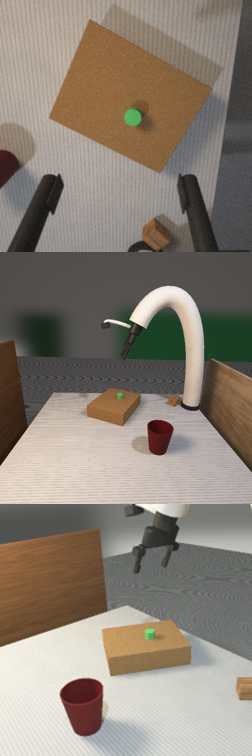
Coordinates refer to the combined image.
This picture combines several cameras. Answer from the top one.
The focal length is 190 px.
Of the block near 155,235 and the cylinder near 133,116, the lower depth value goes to the cylinder.
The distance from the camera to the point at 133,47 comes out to 289 mm.
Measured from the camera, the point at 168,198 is 413 mm away.
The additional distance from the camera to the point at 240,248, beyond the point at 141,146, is 1147 mm.
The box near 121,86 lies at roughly 306 mm from the camera.
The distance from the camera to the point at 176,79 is 294 mm.
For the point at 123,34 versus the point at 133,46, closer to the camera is the point at 133,46.
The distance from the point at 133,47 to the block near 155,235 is 369 mm.
